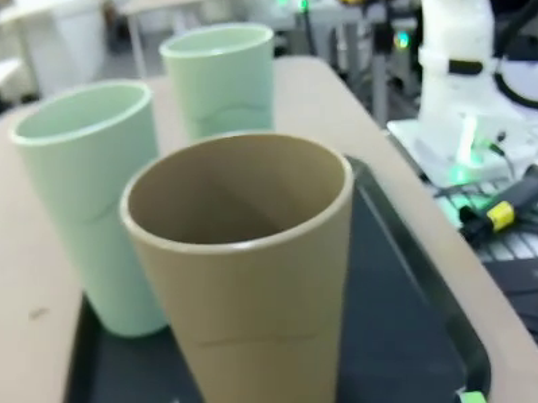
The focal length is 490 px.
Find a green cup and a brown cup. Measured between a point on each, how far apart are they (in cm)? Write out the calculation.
Green cup: pixel (217, 65), depth ≈ 33.4 cm
Brown cup: pixel (239, 220), depth ≈ 23.2 cm
Offset in the image plane ≈ 12.1 cm
Depth offset = 33.4 - 23.2 = 10.2 cm
Distance = sqrt(offset in the image plane^2 + depth offset^2) = sqrt(12.1^2 + 10.2^2) = 15.8 cm
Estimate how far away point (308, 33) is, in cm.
190.8
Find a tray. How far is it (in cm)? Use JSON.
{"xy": [413, 351], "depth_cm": 30.8}
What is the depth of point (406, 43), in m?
2.597
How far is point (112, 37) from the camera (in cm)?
430.4
